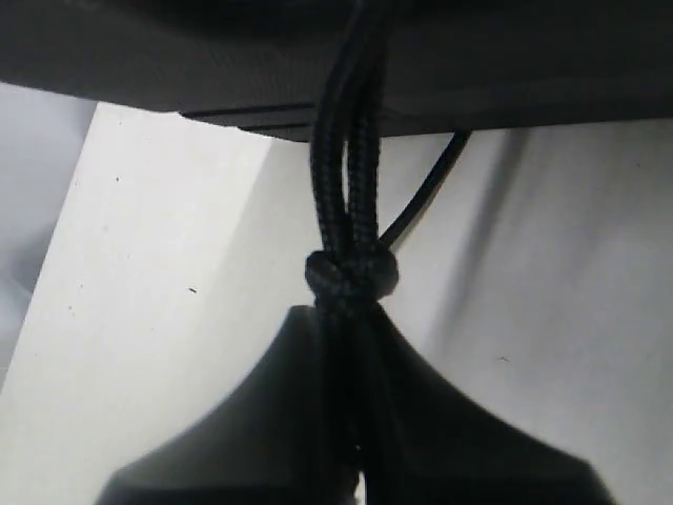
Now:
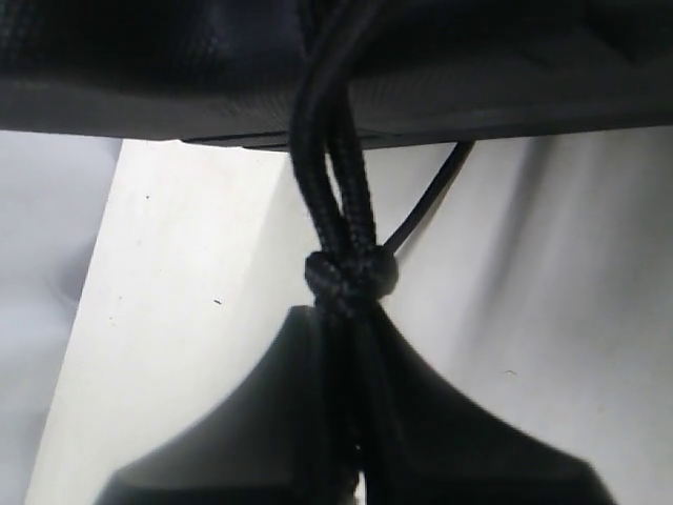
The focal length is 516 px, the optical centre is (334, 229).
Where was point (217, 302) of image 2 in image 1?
[192, 290]
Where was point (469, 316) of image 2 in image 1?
[460, 311]
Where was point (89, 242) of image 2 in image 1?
[48, 226]
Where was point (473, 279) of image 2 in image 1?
[465, 274]
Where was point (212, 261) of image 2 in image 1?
[187, 249]
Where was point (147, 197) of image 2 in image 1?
[117, 179]
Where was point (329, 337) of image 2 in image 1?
on the gripper
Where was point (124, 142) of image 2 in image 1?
[94, 119]
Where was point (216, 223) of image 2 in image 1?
[192, 210]
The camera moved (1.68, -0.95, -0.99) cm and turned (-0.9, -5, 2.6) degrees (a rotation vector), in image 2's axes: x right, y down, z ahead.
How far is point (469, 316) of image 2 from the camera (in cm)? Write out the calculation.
Match in image 1: (460, 311)
Lens distortion: small
With the camera's turn undone = (460, 311) rotated by (0.9, 5, -2.6) degrees = (512, 298)
Disparity in x = 512 - 469 = 43 px
Pixels from centre = 512 - 334 = 178 px
Depth = (focal length * move right - pixels from centre * move ahead) / disparity = (516 * 1.68 - 178 * (-0.99)) / 43 = (866.88 - (-176.22)) / 43 = 1043.1 / 43 = 24.3 cm
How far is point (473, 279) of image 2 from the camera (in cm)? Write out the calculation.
Match in image 1: (465, 274)
Lens distortion: small
With the camera's turn undone = (465, 274) rotated by (0.9, 5, -2.6) degrees = (516, 260)
Disparity in x = 516 - 473 = 43 px
Pixels from centre = 516 - 334 = 182 px
Depth = (focal length * move right - pixels from centre * move ahead) / disparity = (516 * 1.68 - 182 * (-0.99)) / 43 = (866.88 - (-180.18)) / 43 = 1047.06 / 43 = 24.4 cm
